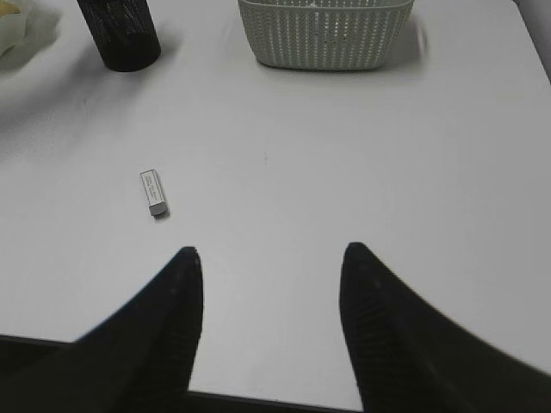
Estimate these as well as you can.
Is the gripper located left or right of the basket near [311, 34] in the camera view? Return JSON. -> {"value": "left"}
Is the grey-capped white rectangular eraser located left or right of the gripper in the camera view? Return JSON. -> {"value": "left"}
Image-space vertical direction of the basket near [311, 34] relative to the grey-capped white rectangular eraser: up or down? Return JSON. -> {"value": "up"}
Would a 100 mm advance of the gripper leave its fingertips short of the spot where they're even with the grey-capped white rectangular eraser? Return JSON. -> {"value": true}
